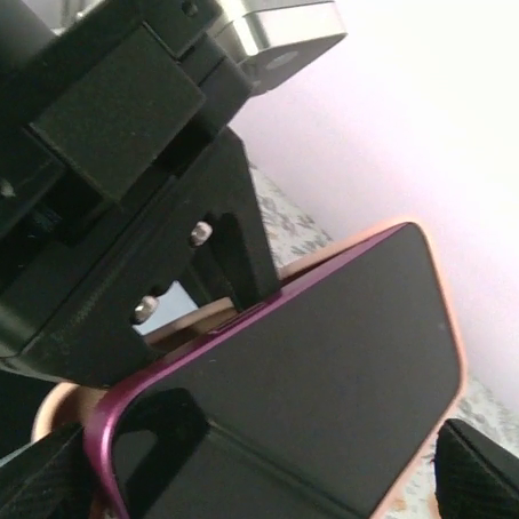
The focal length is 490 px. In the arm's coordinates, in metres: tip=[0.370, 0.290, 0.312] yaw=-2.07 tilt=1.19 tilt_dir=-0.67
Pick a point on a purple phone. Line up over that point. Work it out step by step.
Purple phone: pixel (292, 377)
Spot straight below the gripper: (245, 474)
Error right in the picture ≈ 0.010 m
Error up in the picture ≈ 0.024 m
Picture right, in the arm's axes = (cos(yaw), sin(yaw)) = (cos(-2.07), sin(-2.07)) = (-0.479, -0.878)
Picture up, in the arm's axes = (-sin(yaw), cos(yaw)) = (0.878, -0.479)
Move = error right × picture right + error up × picture up = 0.010 × (-0.479, -0.878) + 0.024 × (0.878, -0.479) = (0.016, -0.020) m
Target = tip + move = (0.370, 0.290) + (0.016, -0.020) = (0.386, 0.270) m
Distance to move = √(0.016² + (-0.020)²) = 0.026 m
Lined up to begin with (within 0.02 m)? 0.026 ≥ 0.02, so no
